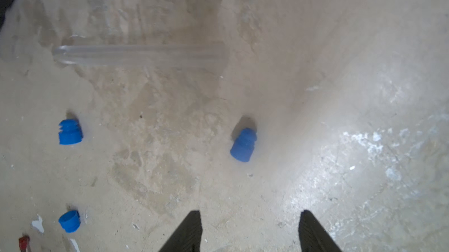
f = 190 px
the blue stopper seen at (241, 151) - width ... 0.6 inches.
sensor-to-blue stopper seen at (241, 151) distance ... 5.4 inches.
